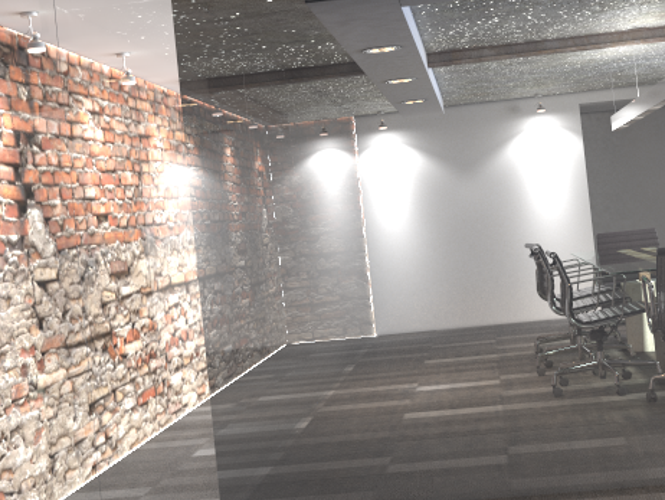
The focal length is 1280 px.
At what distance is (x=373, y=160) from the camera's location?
502 centimetres

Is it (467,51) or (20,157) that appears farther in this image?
(467,51)

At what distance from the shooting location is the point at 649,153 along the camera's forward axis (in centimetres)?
489

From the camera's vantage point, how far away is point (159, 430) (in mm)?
4330

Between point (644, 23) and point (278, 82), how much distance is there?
1.45 metres

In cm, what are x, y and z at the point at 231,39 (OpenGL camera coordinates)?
(-41, 84, -507)

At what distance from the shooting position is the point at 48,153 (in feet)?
11.4

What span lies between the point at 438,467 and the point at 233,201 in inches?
51.9

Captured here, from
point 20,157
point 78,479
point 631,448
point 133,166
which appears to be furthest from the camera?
point 631,448

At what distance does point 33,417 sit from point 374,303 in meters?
2.06

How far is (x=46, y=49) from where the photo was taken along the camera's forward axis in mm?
3528

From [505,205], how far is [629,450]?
41.4 inches

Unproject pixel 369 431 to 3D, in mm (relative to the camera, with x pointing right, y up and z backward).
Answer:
(145, -710, -5057)

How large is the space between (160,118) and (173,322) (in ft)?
2.47

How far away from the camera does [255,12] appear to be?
5.05m

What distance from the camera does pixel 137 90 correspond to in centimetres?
445

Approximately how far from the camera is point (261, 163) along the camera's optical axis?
5074mm

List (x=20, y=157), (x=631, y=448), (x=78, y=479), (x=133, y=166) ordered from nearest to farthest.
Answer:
1. (x=20, y=157)
2. (x=78, y=479)
3. (x=133, y=166)
4. (x=631, y=448)

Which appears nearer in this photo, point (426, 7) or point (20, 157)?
point (20, 157)

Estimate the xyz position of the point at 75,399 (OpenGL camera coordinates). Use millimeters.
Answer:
(-698, -405, -3513)

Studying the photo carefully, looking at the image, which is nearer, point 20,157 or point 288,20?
point 20,157

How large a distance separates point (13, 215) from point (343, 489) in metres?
2.31

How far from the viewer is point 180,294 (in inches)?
189
